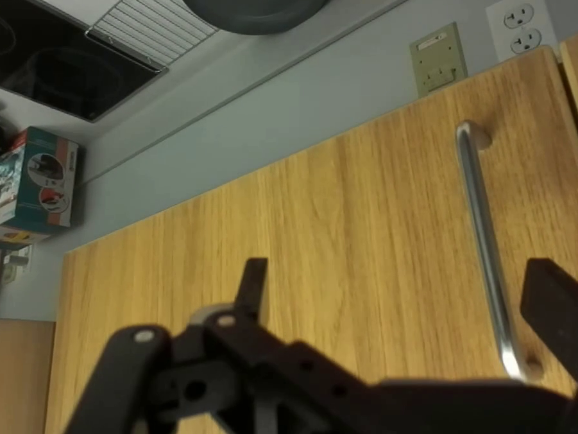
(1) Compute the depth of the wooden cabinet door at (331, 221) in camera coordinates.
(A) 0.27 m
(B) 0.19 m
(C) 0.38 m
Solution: A
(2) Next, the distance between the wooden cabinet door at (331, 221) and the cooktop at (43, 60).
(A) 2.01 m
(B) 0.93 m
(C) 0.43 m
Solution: B
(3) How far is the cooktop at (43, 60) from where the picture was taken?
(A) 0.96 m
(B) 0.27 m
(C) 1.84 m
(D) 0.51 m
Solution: A
